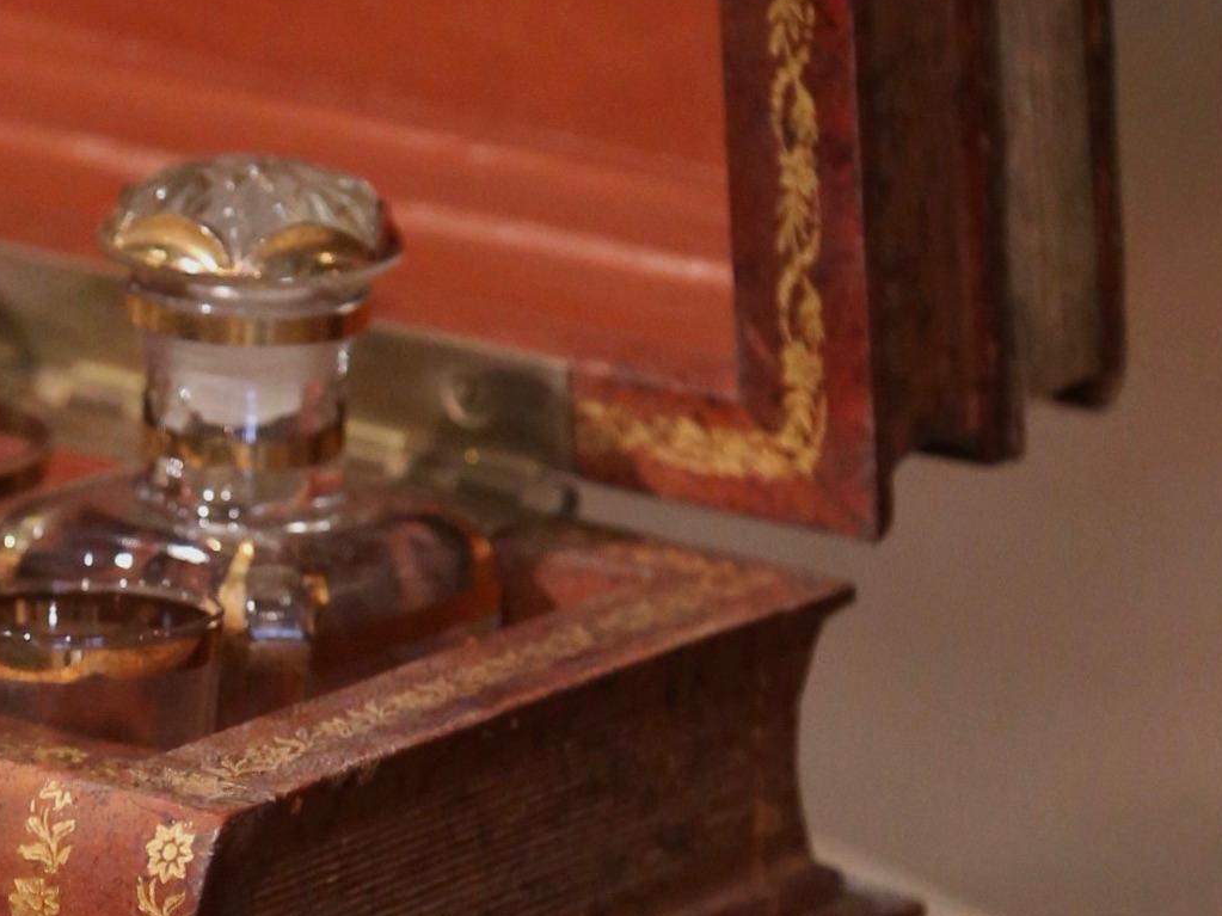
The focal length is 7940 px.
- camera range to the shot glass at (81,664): 110.8 centimetres
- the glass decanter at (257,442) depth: 115.1 centimetres
